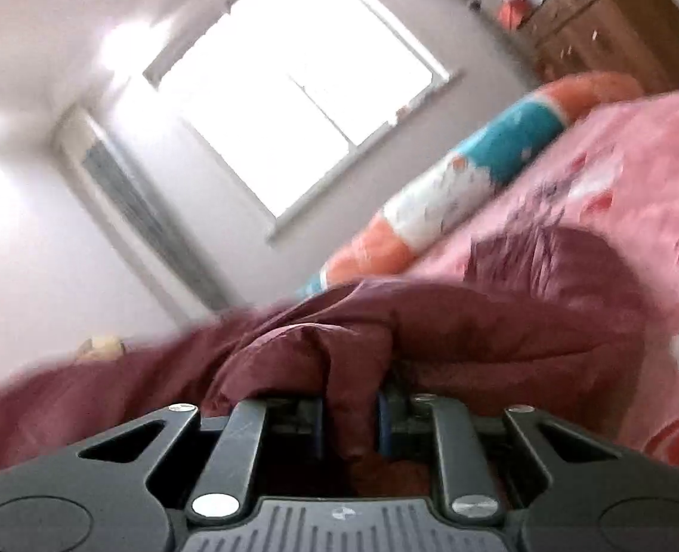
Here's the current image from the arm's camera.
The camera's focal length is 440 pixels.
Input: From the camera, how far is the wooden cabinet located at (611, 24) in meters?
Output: The depth is 1.2m.
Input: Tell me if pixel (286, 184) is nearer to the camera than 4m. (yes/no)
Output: yes
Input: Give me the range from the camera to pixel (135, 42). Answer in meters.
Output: Maybe 2.5m.
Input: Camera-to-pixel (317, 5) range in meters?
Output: Looks like 2.4m.
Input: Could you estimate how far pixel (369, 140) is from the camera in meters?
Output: Maybe 2.4m.
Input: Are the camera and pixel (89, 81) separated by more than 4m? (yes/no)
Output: no
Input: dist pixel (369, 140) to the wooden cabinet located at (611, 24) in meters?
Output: Just about 1.4m.
